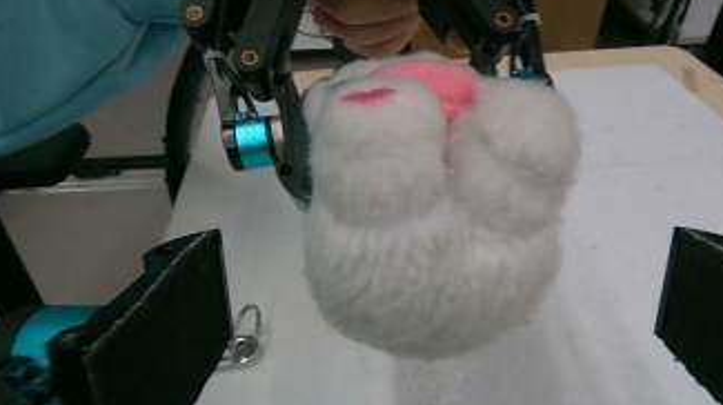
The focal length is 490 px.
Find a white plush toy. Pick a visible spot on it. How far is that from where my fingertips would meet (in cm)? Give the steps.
Where the fingertips would meet: at (430, 258), depth ~ 11.2 cm
White plush toy: at (446, 145), depth ~ 7.8 cm
Ahead = object depth - fingertip depth = 7.8 - 11.2 = -3.4 cm
Right of the fingertips ~ 0.0 cm
Down from the fingertips ~ -2.0 cm
Total distance = sqrt(ahead**2 + right**2 + down**2) = sqrt((-3.4)**2 + 0.0**2 + (-2.0)**2) = 3.9 cm
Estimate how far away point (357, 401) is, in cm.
26.0
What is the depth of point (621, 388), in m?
0.263
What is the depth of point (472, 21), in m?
0.152
